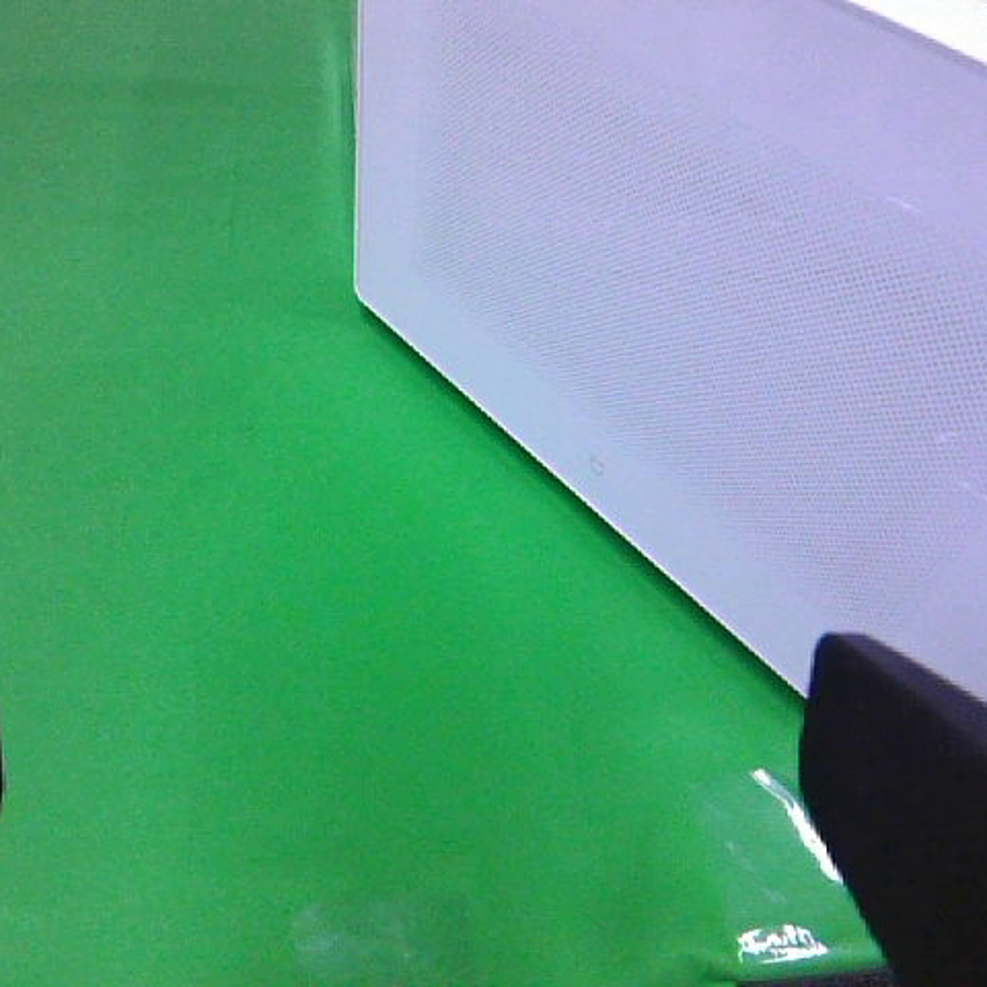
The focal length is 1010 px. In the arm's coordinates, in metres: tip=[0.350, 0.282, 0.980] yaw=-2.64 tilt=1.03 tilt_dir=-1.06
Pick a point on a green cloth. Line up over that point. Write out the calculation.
Green cloth: pixel (356, 710)
Spot straight below the gripper: below the image
Error right in the image ≈ -0.014 m
Error up in the image ≈ 0.105 m
Image right, in the arm's axes = (cos(yaw), sin(yaw)) = (cos(-2.64), sin(-2.64)) = (-0.877, -0.481)
Image up, in the arm's axes = (-sin(yaw), cos(yaw)) = (0.481, -0.877)
Move = error right · image right + error up · image up = -0.014 · (-0.877, -0.481) + 0.105 · (0.481, -0.877) = (0.063, -0.085) m
Goal = tip + move = (0.350, 0.282) + (0.063, -0.085) = (0.413, 0.197) m
Distance to move = √(0.063² + (-0.085)²) = 0.106 m
Lined up to begin with (within 0.02 m)? 0.106 ≥ 0.02, so no
